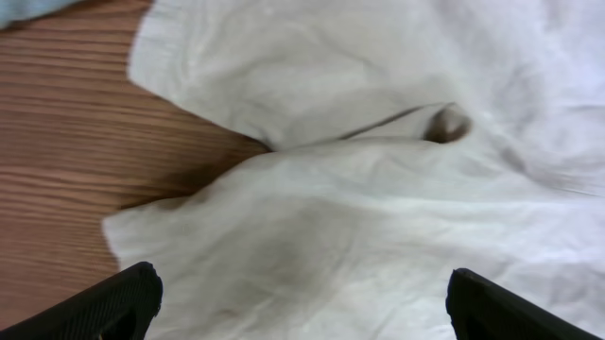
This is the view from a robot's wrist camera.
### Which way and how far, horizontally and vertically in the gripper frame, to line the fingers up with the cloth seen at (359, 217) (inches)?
right: 1.7 inches / down: 2.4 inches

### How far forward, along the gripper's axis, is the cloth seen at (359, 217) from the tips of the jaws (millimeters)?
120 millimeters

